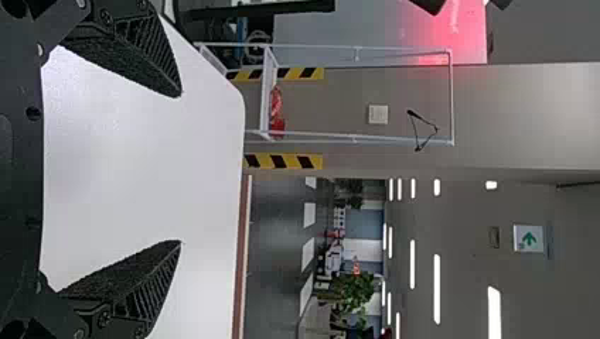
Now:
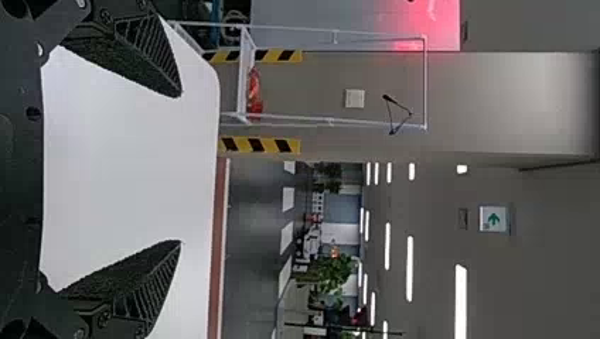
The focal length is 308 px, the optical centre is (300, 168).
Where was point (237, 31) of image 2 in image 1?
[260, 50]
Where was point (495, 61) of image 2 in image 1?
[527, 73]
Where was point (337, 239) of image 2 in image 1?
[359, 255]
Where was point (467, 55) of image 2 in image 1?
[497, 68]
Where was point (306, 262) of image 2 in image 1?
[328, 279]
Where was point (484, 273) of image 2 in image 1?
[520, 297]
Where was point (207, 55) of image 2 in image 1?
[230, 74]
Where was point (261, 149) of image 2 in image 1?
[283, 165]
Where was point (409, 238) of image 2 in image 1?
[436, 256]
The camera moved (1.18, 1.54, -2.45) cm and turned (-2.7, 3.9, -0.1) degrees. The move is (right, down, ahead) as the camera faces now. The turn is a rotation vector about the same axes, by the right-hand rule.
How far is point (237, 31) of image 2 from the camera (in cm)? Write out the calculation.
Same point in image 1: (260, 50)
Lens distortion: small
Corrected for the turn = (260, 50) rotated by (2.7, -3.9, 0.1) degrees = (238, 31)
Disparity in x = 238 - 237 = 1 px, too small to triangulate
Depth by eye: about 222.1 cm
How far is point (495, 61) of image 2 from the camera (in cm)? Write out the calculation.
Same point in image 1: (527, 73)
Lens distortion: small
Corrected for the turn = (527, 73) rotated by (2.7, -3.9, 0.1) degrees = (499, 62)
Disparity in x = 499 - 495 = 4 px, too small to triangulate
Depth by eye: about 200.4 cm
